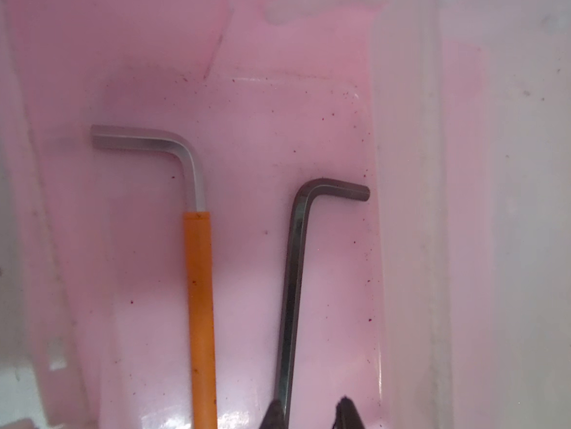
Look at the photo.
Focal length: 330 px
<question>To place the orange-sleeved hex key at (200, 328) at the black hex key at (294, 273), which direction across the image would it travel, left or right?</question>
<answer>Right.</answer>
<question>Would advancing the gripper 5 cm along its pointing direction carry the fingertips beyond the point level with the black hex key at (294, 273)?</question>
<answer>No.</answer>
